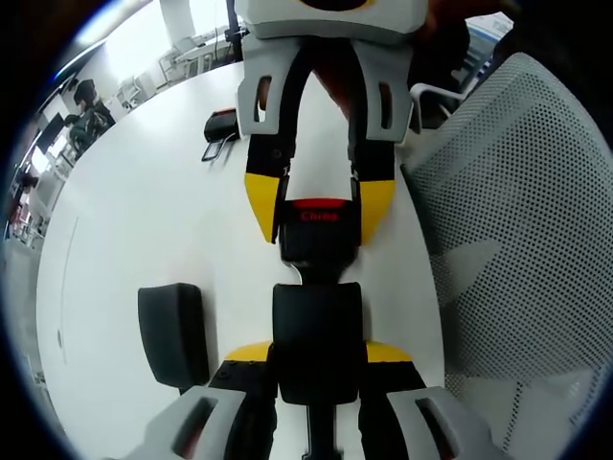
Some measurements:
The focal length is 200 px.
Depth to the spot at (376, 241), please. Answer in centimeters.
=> 15.0 cm
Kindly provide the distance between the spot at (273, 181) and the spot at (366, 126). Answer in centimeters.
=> 6.1 cm
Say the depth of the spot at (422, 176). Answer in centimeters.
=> 16.5 cm
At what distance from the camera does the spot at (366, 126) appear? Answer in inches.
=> 3.7 in
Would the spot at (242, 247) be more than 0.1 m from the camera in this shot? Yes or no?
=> yes
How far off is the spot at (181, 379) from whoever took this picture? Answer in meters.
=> 0.094 m
